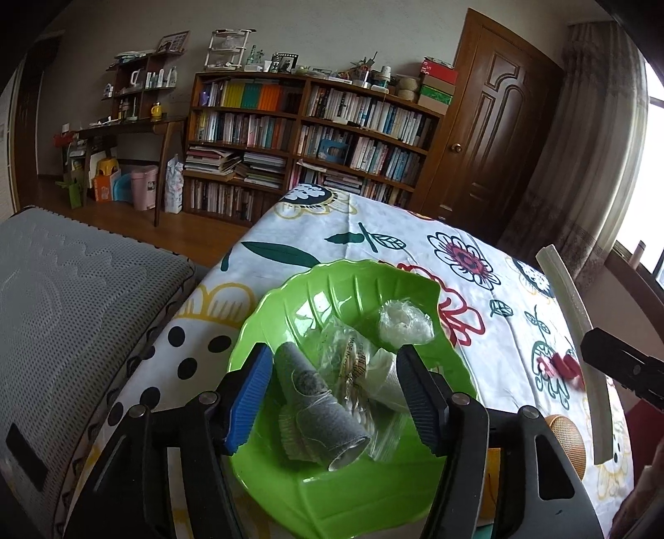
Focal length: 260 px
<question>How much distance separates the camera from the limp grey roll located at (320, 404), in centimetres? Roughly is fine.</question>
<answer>14 centimetres</answer>
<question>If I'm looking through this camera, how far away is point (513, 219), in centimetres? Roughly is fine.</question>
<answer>144 centimetres</answer>
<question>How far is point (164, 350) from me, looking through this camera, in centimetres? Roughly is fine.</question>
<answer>17 centimetres</answer>
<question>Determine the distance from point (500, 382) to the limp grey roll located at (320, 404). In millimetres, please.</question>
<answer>212 millimetres</answer>
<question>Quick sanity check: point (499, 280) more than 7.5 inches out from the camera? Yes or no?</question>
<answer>yes</answer>
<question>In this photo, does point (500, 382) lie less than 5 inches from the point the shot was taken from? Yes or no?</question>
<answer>no</answer>
